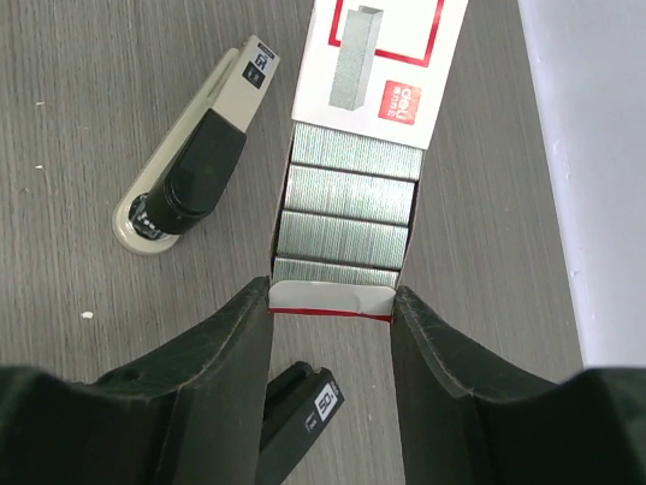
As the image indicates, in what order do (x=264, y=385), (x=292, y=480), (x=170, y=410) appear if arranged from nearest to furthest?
(x=170, y=410) < (x=264, y=385) < (x=292, y=480)

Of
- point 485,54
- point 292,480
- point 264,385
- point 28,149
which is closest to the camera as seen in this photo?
point 264,385

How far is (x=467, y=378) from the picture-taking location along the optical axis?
2.92 inches

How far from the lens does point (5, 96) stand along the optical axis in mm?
242

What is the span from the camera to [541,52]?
1.967 feet

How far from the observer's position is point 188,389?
67 millimetres

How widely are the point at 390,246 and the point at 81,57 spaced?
230 mm

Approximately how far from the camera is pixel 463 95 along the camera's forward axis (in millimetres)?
479

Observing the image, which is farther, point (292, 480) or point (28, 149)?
point (292, 480)

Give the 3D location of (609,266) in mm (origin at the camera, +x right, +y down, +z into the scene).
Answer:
(342, 29, 547)

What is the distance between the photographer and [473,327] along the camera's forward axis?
430 mm

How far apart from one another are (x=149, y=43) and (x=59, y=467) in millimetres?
299

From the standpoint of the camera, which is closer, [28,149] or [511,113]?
[28,149]

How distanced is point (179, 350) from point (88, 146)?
21.2cm

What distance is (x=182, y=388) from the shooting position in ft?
0.222

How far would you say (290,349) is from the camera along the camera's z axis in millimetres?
316

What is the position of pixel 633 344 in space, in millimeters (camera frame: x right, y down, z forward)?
(359, 118, 528)

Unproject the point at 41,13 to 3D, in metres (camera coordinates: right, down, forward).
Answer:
(-0.153, -0.124, 0.257)

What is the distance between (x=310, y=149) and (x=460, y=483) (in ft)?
0.295

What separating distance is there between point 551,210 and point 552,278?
0.274 feet

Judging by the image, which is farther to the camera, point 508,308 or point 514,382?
point 508,308

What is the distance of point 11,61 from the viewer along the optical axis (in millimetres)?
246

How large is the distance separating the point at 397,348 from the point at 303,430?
0.162 m
